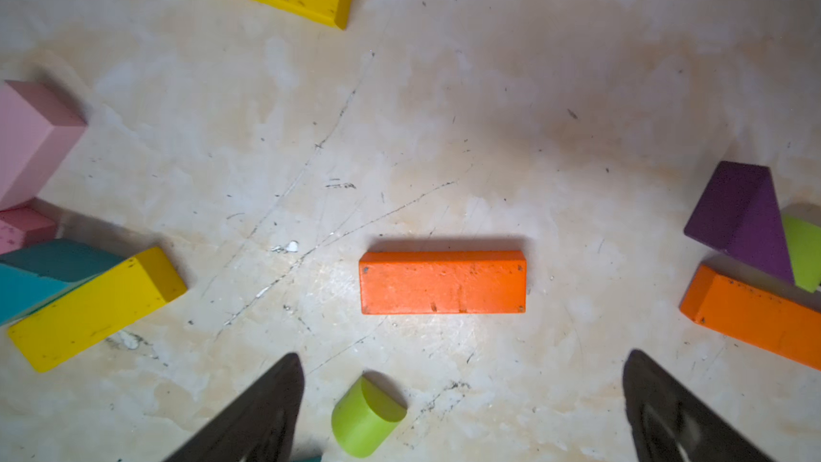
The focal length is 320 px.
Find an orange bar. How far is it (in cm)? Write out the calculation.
Location: (409, 283)
Edge pixels: (361, 283), (526, 281)
Size in the image = sqrt((526 - 361)^2 + (283 - 281)^2) = 165 px
Physical size: about 8.9 cm
Depth = focal length * physical size / size in the image = 320 * 8.9 / 165 = 17.3 cm
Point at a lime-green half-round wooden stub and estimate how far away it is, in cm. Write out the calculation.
Location: (367, 415)
Edge pixels: (340, 400), (385, 438)
Size in the image = sqrt((385 - 340)^2 + (438 - 400)^2) = 59 px
Physical size: about 3.4 cm
Depth = focal length * physical size / size in the image = 320 * 3.4 / 59 = 18.4 cm
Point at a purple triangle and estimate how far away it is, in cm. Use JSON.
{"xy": [735, 223], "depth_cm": 16.2}
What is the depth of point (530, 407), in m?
0.204
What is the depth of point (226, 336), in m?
0.194
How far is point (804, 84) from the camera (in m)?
0.178
